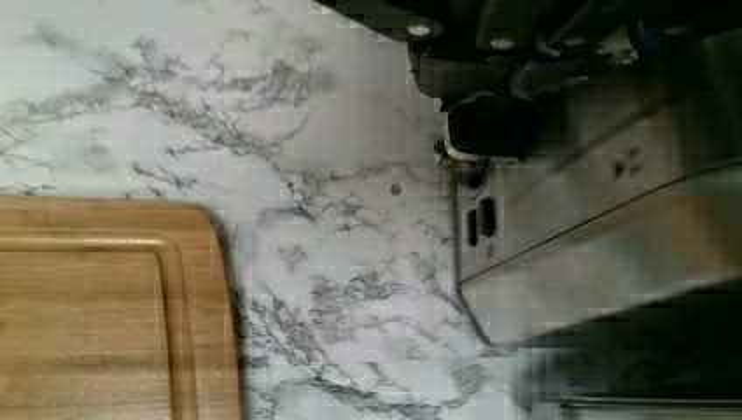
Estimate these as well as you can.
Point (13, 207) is 0.7 inches above the counter.
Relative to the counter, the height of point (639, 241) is 5.4 inches.
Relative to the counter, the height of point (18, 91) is 0.0 inches.
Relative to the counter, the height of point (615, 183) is 5.4 inches.
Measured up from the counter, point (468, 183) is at 1.8 inches.
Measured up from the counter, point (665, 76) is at 6.2 inches.
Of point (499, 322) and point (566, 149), point (566, 149) is higher.
